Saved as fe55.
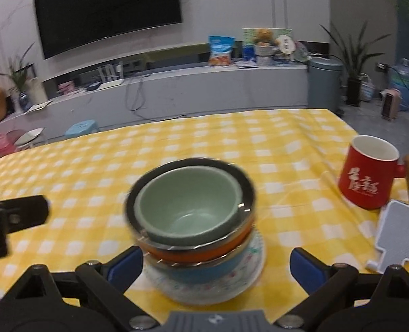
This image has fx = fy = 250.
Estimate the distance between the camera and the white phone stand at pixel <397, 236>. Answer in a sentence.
Along the camera's viewing axis, the white phone stand at pixel <397, 236> is 23.7 cm out.
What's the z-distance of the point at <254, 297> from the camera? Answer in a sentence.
The distance from the camera to the point at <254, 297> is 24.7 cm.
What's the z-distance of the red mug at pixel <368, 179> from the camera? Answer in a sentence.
Looking through the camera, the red mug at pixel <368, 179> is about 30.3 cm away.
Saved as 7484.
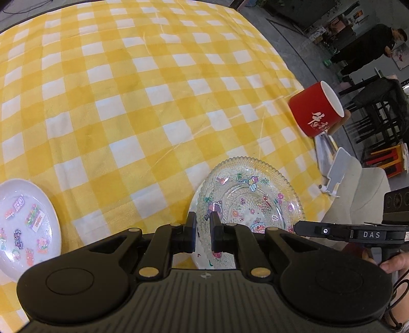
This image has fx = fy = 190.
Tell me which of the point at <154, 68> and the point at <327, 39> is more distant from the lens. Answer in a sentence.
Depth comparison of the point at <154, 68> and the point at <327, 39>: the farther is the point at <327, 39>.
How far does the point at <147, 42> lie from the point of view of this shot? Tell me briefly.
The point at <147, 42> is at a depth of 23.9 cm.
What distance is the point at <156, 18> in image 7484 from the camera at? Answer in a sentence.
The point at <156, 18> in image 7484 lies at roughly 26.4 cm from the camera.
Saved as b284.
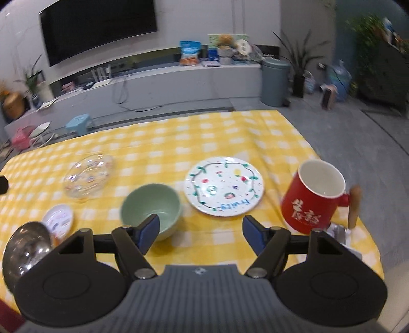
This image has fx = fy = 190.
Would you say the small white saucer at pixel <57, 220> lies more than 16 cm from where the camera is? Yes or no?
yes
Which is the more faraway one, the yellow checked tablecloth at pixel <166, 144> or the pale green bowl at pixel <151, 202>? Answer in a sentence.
Seen from the camera, of the yellow checked tablecloth at pixel <166, 144> and the pale green bowl at pixel <151, 202> the further one is the yellow checked tablecloth.
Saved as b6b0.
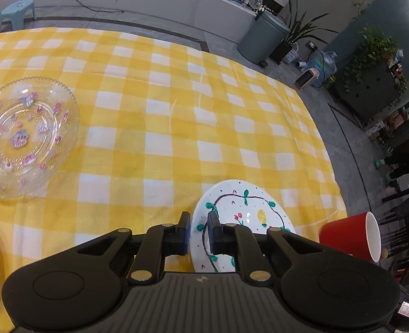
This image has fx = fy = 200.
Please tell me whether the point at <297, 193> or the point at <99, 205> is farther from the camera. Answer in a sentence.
Comparing the point at <99, 205> and the point at <297, 193>, the more distant object is the point at <297, 193>.
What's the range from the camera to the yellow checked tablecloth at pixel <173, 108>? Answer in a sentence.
Looking through the camera, the yellow checked tablecloth at pixel <173, 108> is about 25.7 cm away.
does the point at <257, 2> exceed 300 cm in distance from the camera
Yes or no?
no
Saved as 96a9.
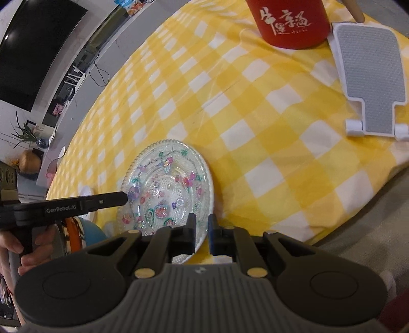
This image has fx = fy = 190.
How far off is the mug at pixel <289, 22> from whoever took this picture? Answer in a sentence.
The picture puts the mug at pixel <289, 22> at a depth of 13.1 cm.
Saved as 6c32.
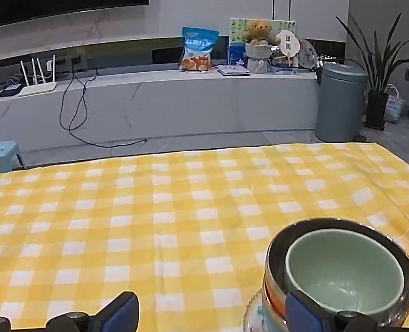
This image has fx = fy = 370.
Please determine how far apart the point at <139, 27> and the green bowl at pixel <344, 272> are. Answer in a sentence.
From the point at <139, 27> to the green bowl at pixel <344, 272> it is 186.2 cm.
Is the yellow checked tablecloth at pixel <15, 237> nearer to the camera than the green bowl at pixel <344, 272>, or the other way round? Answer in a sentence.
Of the two, the green bowl at pixel <344, 272> and the yellow checked tablecloth at pixel <15, 237>, the one nearest the camera is the green bowl.
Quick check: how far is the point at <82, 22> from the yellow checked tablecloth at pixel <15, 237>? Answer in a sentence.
A straight line from the point at <82, 22> to the yellow checked tablecloth at pixel <15, 237> would be 164.8 cm long.
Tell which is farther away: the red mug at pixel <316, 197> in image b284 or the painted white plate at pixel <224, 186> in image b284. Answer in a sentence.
Of the red mug at pixel <316, 197> in image b284 and the painted white plate at pixel <224, 186> in image b284, the one with the larger depth is the painted white plate.
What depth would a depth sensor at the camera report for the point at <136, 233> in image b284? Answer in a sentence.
Measured from the camera, the point at <136, 233> in image b284 is 9.3 cm away.
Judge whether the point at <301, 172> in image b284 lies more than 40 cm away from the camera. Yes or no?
no
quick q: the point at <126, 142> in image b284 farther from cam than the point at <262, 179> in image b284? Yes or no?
yes
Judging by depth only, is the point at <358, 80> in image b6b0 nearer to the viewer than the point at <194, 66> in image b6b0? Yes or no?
no
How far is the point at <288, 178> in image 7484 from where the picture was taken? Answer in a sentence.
From the lens, the point at <288, 178> in image 7484 is about 28.8 cm away.
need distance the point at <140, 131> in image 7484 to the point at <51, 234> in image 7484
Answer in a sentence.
Between the point at <140, 131> in image 7484 and the point at <51, 234> in image 7484, the distance is 14.3 cm.
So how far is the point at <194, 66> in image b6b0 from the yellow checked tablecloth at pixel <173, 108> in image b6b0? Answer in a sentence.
A string stretched from the point at <194, 66> in image b6b0 to the yellow checked tablecloth at pixel <173, 108> in image b6b0 would measure 11.8 cm.
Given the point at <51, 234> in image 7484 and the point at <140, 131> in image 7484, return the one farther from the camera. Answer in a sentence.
Between the point at <51, 234> in image 7484 and the point at <140, 131> in image 7484, the more distant from the lens is the point at <140, 131> in image 7484.
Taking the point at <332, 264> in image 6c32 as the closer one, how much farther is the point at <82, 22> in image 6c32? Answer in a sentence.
Along the optical axis, the point at <82, 22> in image 6c32 is offset behind the point at <332, 264> in image 6c32 by 151.7 cm.
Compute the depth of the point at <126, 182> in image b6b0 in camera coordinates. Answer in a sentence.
From where the picture was taken, the point at <126, 182> in image b6b0 is about 18.9 cm away.
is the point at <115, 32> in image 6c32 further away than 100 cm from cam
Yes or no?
yes
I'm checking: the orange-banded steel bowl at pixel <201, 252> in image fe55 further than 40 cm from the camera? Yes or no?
no
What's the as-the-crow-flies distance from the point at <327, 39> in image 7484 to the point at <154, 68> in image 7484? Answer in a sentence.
The point at <327, 39> in image 7484 and the point at <154, 68> in image 7484 are 434.1 cm apart.
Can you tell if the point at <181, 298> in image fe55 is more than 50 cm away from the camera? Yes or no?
no
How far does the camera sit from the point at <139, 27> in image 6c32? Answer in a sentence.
The z-distance from the camera to the point at <139, 27> in image 6c32 is 187.4 cm.
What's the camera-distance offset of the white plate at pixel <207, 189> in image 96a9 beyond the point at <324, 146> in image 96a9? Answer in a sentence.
Along the optical axis, the white plate at pixel <207, 189> in image 96a9 lies beyond the point at <324, 146> in image 96a9 by 4.3 cm.
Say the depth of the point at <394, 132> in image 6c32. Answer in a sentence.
The camera's distance to the point at <394, 132> in image 6c32 comes out to 199.8 cm.
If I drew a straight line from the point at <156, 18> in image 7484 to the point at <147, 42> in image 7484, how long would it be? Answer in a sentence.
The actual distance between the point at <156, 18> in image 7484 and the point at <147, 42> in image 7484 is close to 8.8 cm.
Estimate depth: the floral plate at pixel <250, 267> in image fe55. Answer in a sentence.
The floral plate at pixel <250, 267> in image fe55 has a depth from the camera of 26.4 cm.
